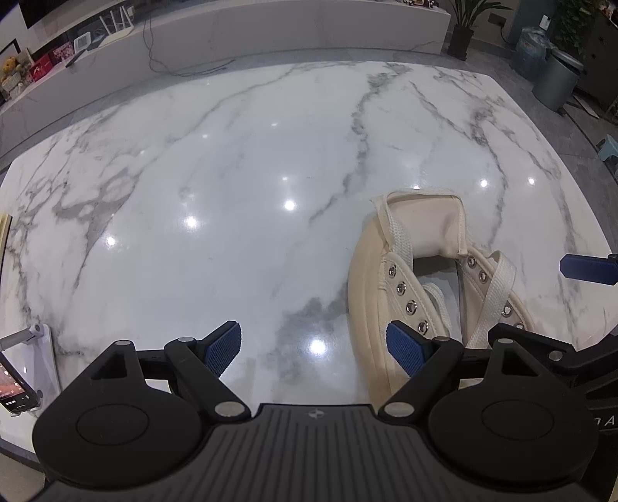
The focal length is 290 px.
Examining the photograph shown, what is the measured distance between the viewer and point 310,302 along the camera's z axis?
253mm

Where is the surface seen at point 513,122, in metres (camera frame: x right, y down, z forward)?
(0.375, -0.253, 0.403)

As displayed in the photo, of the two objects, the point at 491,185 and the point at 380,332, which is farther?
the point at 491,185

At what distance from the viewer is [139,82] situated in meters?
1.125

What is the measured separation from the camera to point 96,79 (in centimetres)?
98.5

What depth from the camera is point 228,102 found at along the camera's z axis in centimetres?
38.0

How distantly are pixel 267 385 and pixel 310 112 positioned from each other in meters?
0.345

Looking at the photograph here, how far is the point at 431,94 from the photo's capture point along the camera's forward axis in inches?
16.14

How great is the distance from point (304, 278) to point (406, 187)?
16.0 cm

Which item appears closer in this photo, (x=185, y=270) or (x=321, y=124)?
(x=185, y=270)

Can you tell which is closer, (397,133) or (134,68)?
(397,133)

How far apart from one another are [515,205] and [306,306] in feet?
0.995

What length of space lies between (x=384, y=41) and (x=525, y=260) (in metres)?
1.534

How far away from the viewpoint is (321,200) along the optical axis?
301mm

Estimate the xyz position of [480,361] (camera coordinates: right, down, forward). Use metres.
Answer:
(0.059, 0.037, 0.086)

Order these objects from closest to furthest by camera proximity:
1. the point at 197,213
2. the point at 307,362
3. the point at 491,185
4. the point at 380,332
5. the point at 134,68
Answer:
the point at 380,332 < the point at 307,362 < the point at 197,213 < the point at 491,185 < the point at 134,68

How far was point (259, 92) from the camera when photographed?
0.392 m

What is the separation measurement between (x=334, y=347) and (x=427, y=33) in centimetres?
175.9

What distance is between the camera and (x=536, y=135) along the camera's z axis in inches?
15.58

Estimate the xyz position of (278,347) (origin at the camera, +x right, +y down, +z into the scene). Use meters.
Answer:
(-0.030, 0.077, 0.235)

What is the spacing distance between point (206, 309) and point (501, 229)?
0.337m

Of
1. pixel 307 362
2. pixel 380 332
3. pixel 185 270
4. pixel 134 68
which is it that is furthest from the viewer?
pixel 134 68

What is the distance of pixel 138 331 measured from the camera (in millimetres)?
234
